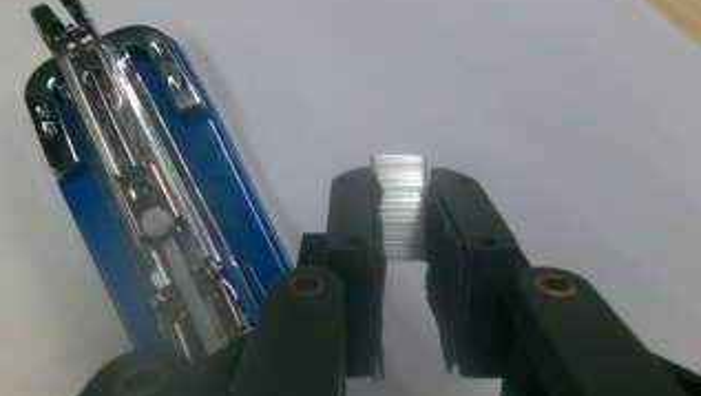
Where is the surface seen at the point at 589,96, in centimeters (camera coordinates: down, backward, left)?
(-3.9, -17.9, -9.1)

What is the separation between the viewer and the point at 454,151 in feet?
0.564

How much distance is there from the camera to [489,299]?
0.245 feet

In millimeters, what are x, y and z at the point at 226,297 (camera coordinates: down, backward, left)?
(25, -123, 31)

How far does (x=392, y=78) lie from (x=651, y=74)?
3.96 inches

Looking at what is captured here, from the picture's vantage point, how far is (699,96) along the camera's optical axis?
178 millimetres

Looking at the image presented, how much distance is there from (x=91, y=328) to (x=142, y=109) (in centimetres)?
7.0

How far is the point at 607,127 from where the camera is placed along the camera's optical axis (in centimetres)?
17.4

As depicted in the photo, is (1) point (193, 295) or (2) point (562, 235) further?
(2) point (562, 235)

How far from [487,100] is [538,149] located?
2.6 cm

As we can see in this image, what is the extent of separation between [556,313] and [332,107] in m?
0.131

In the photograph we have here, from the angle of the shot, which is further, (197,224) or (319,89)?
(319,89)

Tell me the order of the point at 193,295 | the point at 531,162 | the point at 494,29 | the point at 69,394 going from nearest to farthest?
the point at 193,295 → the point at 69,394 → the point at 531,162 → the point at 494,29

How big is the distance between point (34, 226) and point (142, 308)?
5.6 cm

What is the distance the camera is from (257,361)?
0.185 feet

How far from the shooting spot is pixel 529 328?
0.210ft

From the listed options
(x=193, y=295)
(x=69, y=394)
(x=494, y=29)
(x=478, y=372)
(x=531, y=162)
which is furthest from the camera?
(x=494, y=29)

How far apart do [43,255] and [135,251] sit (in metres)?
0.052

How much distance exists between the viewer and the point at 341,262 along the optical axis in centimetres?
7.5

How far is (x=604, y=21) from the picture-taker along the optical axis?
192mm

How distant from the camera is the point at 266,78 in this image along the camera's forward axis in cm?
18.6

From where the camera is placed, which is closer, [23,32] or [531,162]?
[531,162]

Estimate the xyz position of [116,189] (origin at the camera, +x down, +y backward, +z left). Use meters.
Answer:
(-0.003, -0.136, 0.066)
